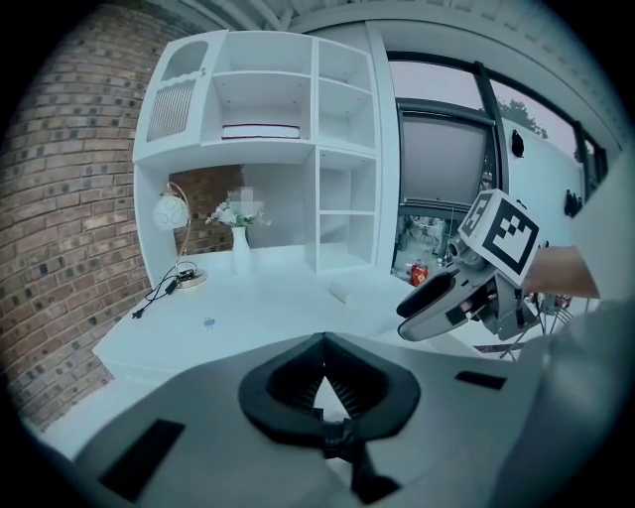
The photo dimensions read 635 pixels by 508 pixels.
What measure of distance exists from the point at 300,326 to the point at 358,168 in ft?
2.428

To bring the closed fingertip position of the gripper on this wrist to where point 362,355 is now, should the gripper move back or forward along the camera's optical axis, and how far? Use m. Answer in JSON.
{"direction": "back", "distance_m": 0.039}

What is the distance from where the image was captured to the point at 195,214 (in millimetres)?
753

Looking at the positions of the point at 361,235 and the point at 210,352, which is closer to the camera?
the point at 210,352

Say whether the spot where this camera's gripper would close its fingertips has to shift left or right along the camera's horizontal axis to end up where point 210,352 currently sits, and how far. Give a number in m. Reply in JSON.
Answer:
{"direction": "left", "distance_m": 0.228}

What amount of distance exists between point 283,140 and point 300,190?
0.530 m

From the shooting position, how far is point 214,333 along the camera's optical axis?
0.279 m

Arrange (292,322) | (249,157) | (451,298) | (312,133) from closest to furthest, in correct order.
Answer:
(451,298) < (292,322) < (312,133) < (249,157)

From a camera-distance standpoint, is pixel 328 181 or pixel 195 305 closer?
pixel 195 305

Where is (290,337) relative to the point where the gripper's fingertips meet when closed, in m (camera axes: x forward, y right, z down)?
(0.182, -0.073, 0.116)

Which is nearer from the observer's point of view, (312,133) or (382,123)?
(312,133)

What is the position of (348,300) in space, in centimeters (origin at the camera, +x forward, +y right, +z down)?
(40.7, 7.8, 11.8)

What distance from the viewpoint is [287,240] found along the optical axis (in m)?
1.093

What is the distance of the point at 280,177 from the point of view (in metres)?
0.976

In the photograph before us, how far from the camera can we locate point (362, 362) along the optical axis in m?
0.066

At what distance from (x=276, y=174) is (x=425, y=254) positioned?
53.22 inches

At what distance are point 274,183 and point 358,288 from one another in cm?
95.3

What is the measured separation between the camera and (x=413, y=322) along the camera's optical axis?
14.1 centimetres

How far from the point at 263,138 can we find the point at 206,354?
0.625 metres

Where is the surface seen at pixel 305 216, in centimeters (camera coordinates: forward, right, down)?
(70.3, -7.6, -19.9)

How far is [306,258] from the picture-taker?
0.765 m

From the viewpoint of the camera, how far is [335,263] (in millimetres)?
710

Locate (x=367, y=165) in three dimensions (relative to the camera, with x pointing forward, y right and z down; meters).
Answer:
(0.609, 0.215, -0.429)

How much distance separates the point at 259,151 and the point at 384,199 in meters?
0.643

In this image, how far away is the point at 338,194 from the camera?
2.585 ft

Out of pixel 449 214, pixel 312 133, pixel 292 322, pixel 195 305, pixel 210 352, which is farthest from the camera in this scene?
pixel 449 214

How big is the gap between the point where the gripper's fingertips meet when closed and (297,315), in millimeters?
281
